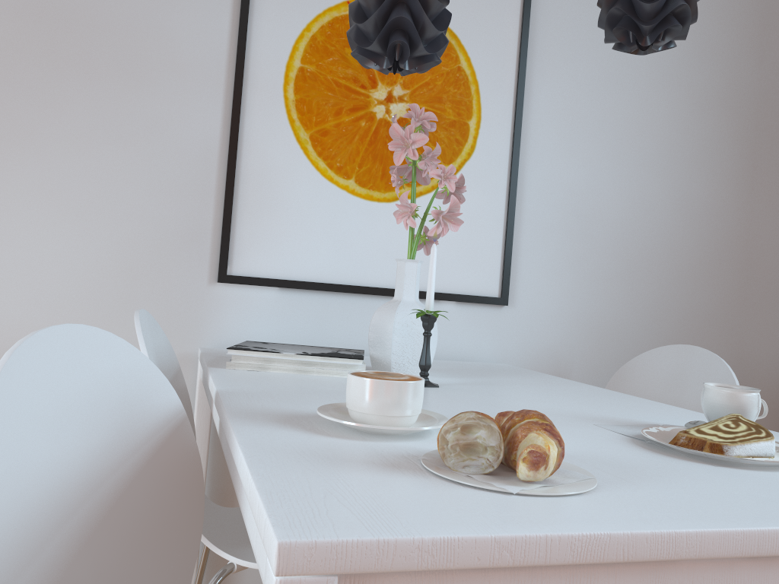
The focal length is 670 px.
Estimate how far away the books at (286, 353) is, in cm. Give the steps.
Opposite edges: (229, 347), (364, 358)
True size ≈ 27.3 cm
Size in pixels = √((364 - 229)² + (358 - 347)²) = 135 px
Distance from the camera = focal length · true size / size in pixels = 670 · 27.3 / 135 = 135.5 cm
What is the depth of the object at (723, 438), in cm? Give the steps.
Opposite edges: (673, 437), (775, 450)
True size ≈ 12.6 cm
Size in pixels = √((775 - 673)² + (450 - 437)²) = 103 px
Distance from the camera = focal length · true size / size in pixels = 670 · 12.6 / 103 = 82.0 cm
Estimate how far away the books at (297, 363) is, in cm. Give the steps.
Opposite edges: (230, 360), (365, 368)
True size ≈ 27.5 cm
Size in pixels = √((365 - 230)² + (368 - 360)²) = 135 px
Distance from the camera = focal length · true size / size in pixels = 670 · 27.5 / 135 = 136.5 cm
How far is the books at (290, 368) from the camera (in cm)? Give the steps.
Opposite edges: (226, 362), (349, 372)
True size ≈ 25.1 cm
Size in pixels = √((349 - 226)² + (372 - 362)²) = 123 px
Distance from the camera = focal length · true size / size in pixels = 670 · 25.1 / 123 = 136.7 cm
